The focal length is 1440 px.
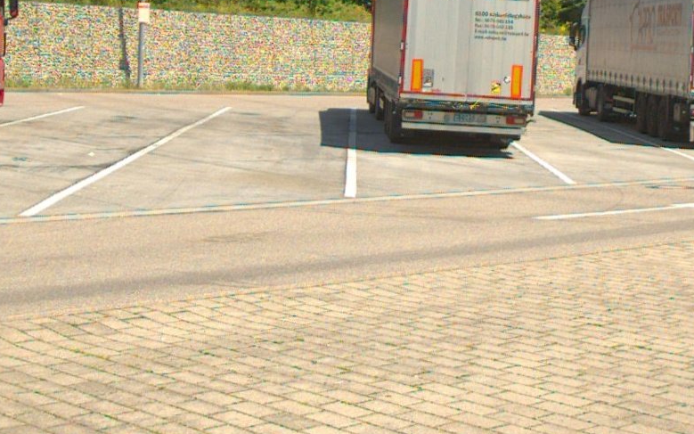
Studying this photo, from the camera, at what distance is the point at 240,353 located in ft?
23.9

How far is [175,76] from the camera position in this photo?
162 feet

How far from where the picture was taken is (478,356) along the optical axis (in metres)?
7.49

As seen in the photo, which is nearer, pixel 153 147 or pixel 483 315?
pixel 483 315

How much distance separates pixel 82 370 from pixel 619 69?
34.9 metres

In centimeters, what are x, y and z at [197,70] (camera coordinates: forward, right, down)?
(5032, -526, -487)

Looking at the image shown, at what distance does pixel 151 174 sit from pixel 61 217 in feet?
16.8

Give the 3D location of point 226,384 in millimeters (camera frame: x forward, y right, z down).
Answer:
(6705, -550, 729)

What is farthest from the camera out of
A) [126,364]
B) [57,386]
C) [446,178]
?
[446,178]

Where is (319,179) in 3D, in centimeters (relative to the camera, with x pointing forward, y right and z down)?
(2103, -40, -52)

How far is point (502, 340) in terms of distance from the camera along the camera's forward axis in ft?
25.8

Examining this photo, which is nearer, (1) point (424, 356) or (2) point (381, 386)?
(2) point (381, 386)

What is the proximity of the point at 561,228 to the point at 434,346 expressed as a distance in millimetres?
7345

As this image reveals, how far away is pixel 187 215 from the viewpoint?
635 inches

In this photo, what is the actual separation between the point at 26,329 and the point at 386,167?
16.1 meters

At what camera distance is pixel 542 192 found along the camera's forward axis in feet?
66.7

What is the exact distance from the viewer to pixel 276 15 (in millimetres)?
54905

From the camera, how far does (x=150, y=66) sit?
1927 inches

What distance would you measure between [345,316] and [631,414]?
8.16ft

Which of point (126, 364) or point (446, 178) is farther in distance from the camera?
point (446, 178)

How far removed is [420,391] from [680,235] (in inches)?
321

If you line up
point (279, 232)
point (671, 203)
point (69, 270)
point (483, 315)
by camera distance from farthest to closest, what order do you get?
point (671, 203)
point (279, 232)
point (69, 270)
point (483, 315)

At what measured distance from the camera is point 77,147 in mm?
24570
